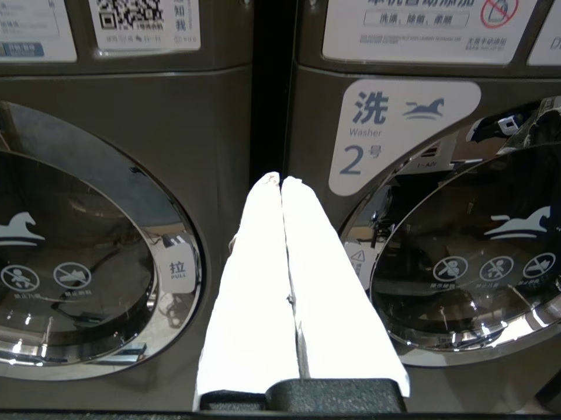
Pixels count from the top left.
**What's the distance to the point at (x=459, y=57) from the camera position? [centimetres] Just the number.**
40.2

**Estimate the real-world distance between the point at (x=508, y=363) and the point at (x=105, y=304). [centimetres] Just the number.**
79.2

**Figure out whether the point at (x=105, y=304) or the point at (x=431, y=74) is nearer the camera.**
point at (x=431, y=74)

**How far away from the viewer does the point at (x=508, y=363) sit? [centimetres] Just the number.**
81.7

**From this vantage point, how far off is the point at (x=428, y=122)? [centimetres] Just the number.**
44.5

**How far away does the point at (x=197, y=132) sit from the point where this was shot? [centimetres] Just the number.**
43.0

